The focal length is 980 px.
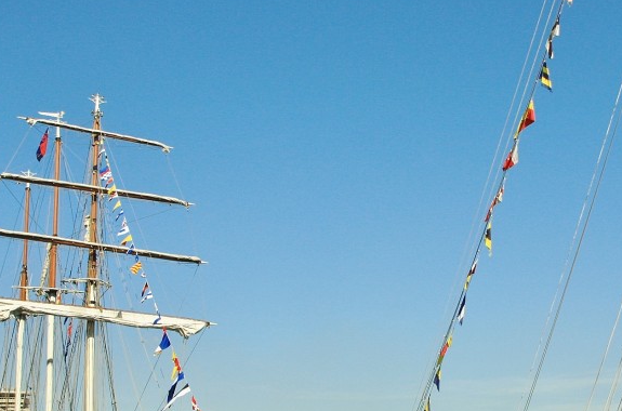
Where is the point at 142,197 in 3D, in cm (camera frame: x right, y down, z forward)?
(-810, -36, 4796)

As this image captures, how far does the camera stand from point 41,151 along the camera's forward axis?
49.1m

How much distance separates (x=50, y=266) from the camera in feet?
171

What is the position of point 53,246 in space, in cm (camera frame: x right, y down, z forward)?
(-1359, 219, 5291)

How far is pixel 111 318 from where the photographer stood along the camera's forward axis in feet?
149

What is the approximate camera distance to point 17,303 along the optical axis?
4614 cm

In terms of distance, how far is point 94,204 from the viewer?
4849 cm

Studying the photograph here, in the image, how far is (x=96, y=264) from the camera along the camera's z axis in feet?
155

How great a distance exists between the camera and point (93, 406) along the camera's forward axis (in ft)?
139

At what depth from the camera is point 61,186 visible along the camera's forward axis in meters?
48.3

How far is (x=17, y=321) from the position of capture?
50659 millimetres

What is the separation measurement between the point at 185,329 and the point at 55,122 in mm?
11520

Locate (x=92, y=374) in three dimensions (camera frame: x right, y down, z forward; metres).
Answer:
(-9.43, 7.35, 42.85)
